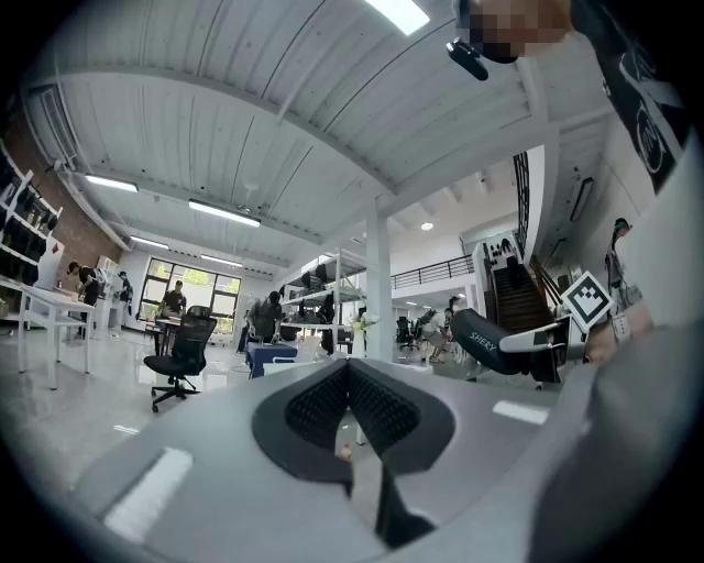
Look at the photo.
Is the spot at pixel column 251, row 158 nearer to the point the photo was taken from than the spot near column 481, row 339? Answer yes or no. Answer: No
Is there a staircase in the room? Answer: Yes, there is.
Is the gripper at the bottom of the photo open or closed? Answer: The gripper looks closed, with the tips of its two black fingers touching.
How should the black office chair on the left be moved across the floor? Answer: Hold it by the backrest and roll it gently on its wheels.
